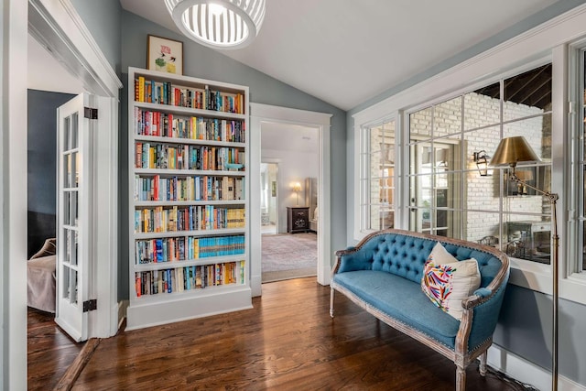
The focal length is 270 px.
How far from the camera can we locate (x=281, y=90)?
133 inches

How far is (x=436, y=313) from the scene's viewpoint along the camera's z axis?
178 centimetres

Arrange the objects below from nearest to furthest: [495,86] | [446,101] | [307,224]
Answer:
[495,86] < [446,101] < [307,224]

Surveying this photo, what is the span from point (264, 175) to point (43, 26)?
740 cm

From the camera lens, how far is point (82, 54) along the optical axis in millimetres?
1666

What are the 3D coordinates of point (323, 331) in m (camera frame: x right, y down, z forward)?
(0.27, 1.21, 2.43)

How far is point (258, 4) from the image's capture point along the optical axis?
3.32ft

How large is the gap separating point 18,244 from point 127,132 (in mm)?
1826

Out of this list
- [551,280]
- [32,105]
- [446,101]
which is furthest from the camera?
[32,105]

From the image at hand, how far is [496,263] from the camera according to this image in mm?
1880

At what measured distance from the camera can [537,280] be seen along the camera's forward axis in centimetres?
175

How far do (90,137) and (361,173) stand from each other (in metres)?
2.88

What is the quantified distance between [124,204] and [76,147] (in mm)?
629

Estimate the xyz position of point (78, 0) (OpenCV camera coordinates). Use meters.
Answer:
(-1.27, -1.15, 1.60)

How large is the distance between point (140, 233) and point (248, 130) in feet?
4.93

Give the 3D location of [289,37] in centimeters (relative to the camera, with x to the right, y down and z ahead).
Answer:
(-3, -148, 254)

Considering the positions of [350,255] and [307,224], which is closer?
[350,255]

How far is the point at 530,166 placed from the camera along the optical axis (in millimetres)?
1901

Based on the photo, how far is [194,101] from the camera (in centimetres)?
278

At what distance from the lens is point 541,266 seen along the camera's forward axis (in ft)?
5.84

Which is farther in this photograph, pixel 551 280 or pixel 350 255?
pixel 350 255

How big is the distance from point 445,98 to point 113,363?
11.3 feet
